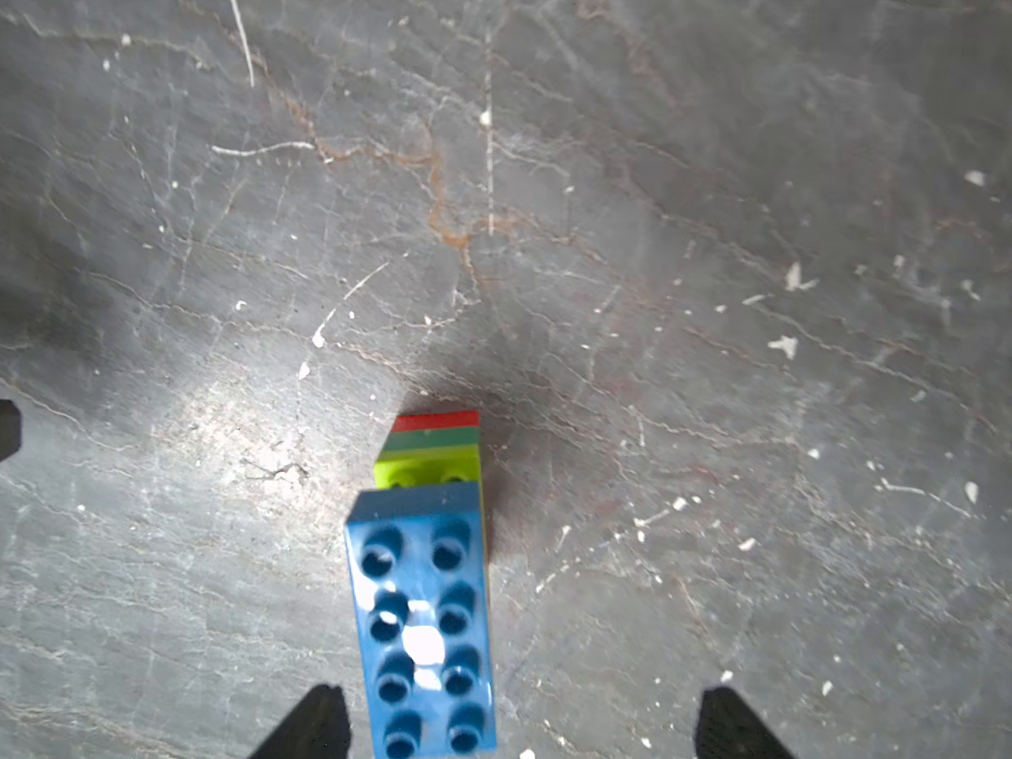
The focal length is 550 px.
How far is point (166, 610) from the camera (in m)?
0.219
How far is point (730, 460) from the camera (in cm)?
22.7
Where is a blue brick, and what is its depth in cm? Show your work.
Pixel: (415, 530)
Endpoints: (359, 629), (487, 617)
Size in the image = √((487 - 359)² + (629 - 617)²) = 129 px
Actual size ≈ 3.0 cm
Distance from the camera = focal length × actual size / size in the image = 550 × 3.0 / 129 = 12.8 cm
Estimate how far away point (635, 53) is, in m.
0.188
